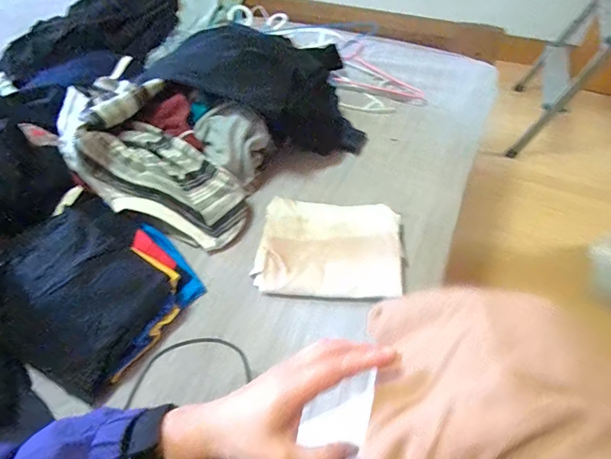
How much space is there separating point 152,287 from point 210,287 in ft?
0.320

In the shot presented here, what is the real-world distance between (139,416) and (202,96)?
23.48 inches

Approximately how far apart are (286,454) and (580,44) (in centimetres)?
164.0

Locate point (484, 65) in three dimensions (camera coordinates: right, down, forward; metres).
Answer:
(0.448, -0.411, 0.976)

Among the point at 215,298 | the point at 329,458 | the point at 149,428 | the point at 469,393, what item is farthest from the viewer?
the point at 215,298

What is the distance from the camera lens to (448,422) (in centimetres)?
22.3

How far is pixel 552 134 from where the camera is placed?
1.372 metres

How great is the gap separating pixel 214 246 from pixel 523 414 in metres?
0.566

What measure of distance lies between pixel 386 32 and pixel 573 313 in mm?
903

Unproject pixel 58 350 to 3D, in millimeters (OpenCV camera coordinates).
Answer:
(-372, 182, 588)

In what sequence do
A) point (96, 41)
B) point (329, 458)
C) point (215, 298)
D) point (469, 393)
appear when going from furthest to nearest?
point (96, 41), point (215, 298), point (329, 458), point (469, 393)

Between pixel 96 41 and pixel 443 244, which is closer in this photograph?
pixel 443 244

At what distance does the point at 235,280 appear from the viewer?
66.9cm

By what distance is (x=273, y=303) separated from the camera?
657 mm

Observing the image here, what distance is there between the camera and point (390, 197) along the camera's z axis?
2.626 ft

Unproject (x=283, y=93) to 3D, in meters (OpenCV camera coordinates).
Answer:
(-0.042, -0.262, 0.751)

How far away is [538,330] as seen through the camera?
264mm

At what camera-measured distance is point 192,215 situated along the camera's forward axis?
2.356 ft

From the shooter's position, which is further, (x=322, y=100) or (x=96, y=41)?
(x=96, y=41)

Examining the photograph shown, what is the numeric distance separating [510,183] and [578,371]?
1.182m

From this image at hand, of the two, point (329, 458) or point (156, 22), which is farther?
point (156, 22)

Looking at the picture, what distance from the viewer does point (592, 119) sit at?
4.649 feet

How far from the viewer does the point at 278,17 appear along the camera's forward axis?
1.053 metres
